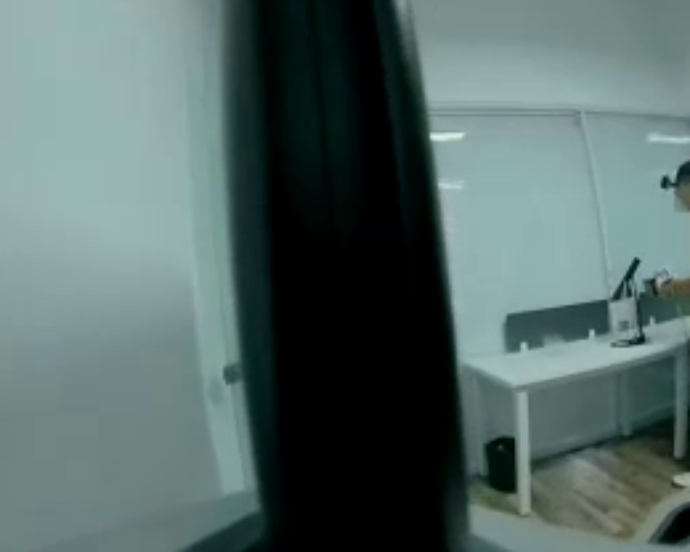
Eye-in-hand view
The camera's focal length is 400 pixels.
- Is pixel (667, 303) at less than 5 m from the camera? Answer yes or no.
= Yes.
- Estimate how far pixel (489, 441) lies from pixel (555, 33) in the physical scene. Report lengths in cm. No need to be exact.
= 283
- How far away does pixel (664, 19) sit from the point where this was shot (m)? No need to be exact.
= 2.43
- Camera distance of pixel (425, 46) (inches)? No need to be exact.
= 93
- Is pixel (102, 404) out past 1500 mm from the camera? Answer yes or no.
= No.
